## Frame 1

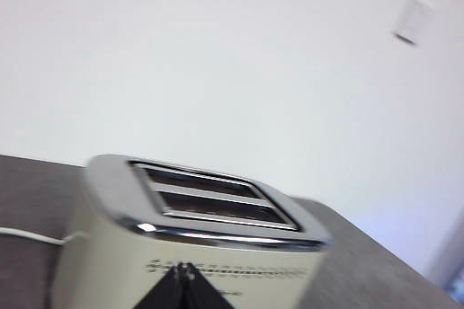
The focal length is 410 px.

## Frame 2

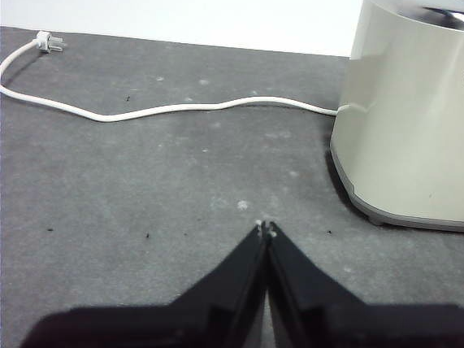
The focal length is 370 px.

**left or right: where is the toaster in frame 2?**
Right

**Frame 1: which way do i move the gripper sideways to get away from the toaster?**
Right

